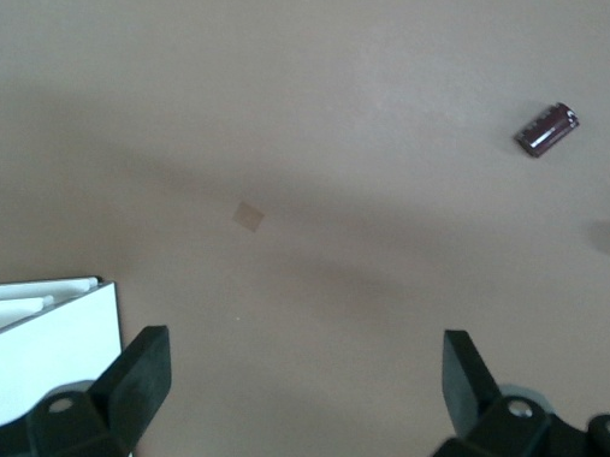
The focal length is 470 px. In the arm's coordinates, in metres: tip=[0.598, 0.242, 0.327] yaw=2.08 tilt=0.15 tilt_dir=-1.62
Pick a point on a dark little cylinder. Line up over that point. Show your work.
Dark little cylinder: at (556, 123)
Going straight down, the gripper lands at: (367, 215)
Error right in the image ≈ 0.181 m
Error up in the image ≈ 0.091 m
Image right, in the arm's axes = (cos(yaw), sin(yaw)) = (cos(2.08), sin(2.08)) = (-0.487, 0.873)
Image up, in the arm's axes = (-sin(yaw), cos(yaw)) = (-0.873, -0.487)
Move = error right × image right + error up × image up = 0.181 × (-0.487, 0.873) + 0.091 × (-0.873, -0.487) = (-0.168, 0.114) m
New position = tip + move = (0.598, 0.242) + (-0.168, 0.114) = (0.430, 0.356) m
Distance to move = √((-0.168)² + 0.114²) = 0.203 m
Lined up before the move (within 0.02 m)? 0.203 ≥ 0.02, so no
